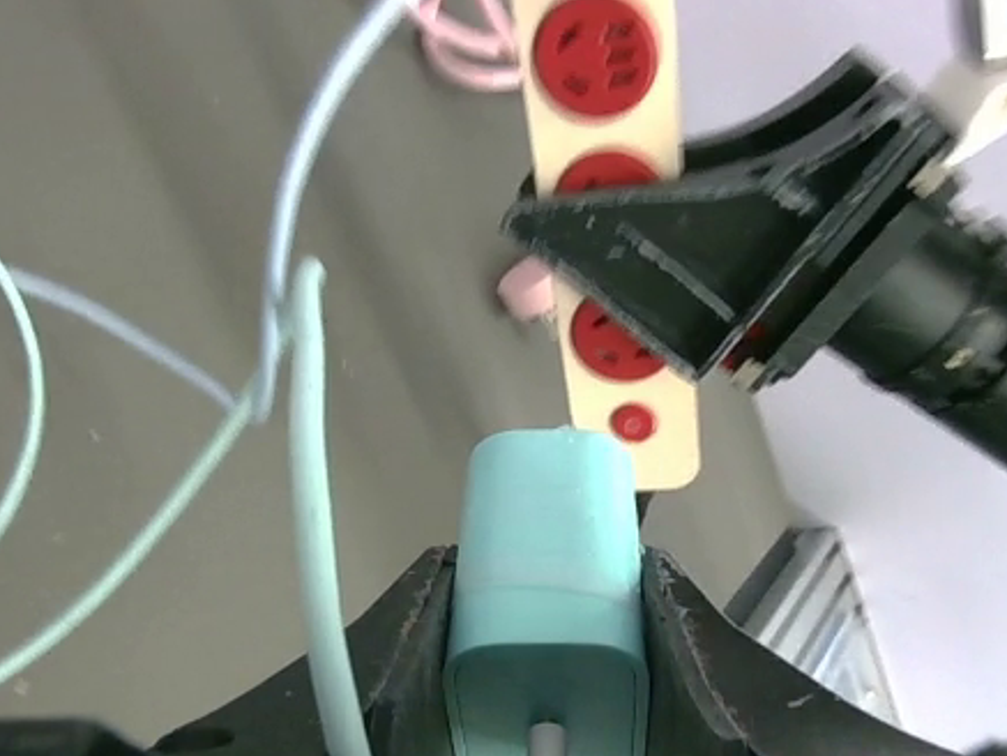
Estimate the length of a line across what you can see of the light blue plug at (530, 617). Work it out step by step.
Actual size: about 2.6 cm
Edges: (452, 617), (641, 617)
Size in the image = 641 - 452 = 189 px
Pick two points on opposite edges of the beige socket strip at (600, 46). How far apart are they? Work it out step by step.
Actual size: about 4.5 cm
Edges: (520, 57), (673, 37)
Size in the image = sqrt((673 - 520)^2 + (57 - 37)^2) = 154 px
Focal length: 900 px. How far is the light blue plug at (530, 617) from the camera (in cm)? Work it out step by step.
Distance = focal length * actual size / size in the image = 900 * 2.6 / 189 = 12.4 cm
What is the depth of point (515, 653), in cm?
11.7
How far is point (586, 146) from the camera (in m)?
0.28
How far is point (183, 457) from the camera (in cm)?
31.5
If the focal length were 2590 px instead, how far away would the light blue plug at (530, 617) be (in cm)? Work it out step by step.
Distance = focal length * actual size / size in the image = 2590 * 2.6 / 189 = 35.6 cm
